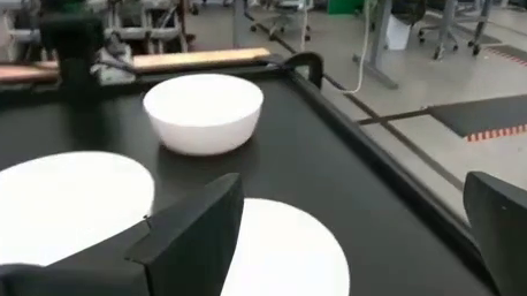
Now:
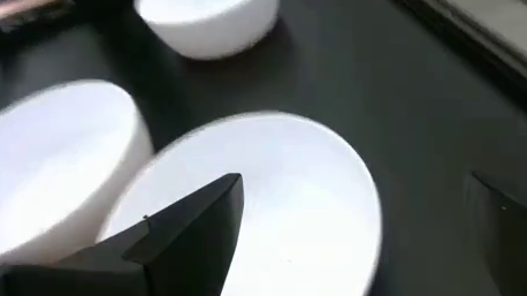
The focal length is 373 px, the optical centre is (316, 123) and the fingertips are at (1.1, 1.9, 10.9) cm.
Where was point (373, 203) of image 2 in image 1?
[341, 259]
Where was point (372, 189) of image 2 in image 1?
[339, 249]
